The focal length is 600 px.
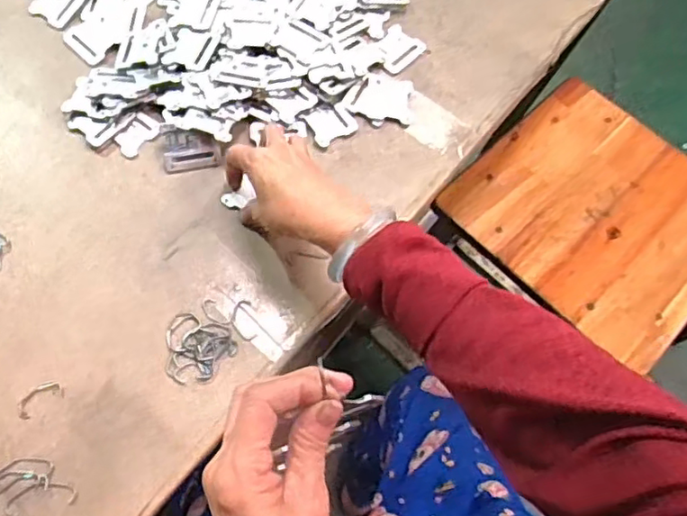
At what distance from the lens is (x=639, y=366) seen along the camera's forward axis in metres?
0.72

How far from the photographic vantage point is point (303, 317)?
0.49 m

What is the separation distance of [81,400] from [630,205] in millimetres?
674

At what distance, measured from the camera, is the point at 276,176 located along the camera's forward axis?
43.7cm

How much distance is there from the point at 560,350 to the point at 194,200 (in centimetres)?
31.8

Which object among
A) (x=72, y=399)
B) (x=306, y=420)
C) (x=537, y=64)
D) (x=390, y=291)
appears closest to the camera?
(x=306, y=420)

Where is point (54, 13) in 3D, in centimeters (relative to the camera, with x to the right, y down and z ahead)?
(-29.5, -25.0, 56.7)

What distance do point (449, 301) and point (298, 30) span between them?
339mm

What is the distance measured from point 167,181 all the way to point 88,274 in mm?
109

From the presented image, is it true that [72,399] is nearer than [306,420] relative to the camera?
No

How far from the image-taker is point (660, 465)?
0.30 meters

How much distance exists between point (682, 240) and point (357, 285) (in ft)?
1.81

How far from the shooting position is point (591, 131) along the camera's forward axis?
834 mm

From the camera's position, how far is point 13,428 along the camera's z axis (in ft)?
1.39

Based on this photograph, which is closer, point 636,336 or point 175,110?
point 175,110

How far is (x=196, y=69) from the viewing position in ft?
1.77

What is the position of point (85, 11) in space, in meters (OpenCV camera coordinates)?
(-0.264, -0.253, 0.574)

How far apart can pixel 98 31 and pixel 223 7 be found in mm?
129

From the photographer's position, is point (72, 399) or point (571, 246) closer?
point (72, 399)

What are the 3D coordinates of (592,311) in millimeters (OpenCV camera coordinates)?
(275, 59, 731)

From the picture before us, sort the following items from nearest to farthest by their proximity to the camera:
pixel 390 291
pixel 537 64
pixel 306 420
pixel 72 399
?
pixel 306 420 → pixel 390 291 → pixel 72 399 → pixel 537 64

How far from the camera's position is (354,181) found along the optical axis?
551 mm

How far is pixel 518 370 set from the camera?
0.34 meters
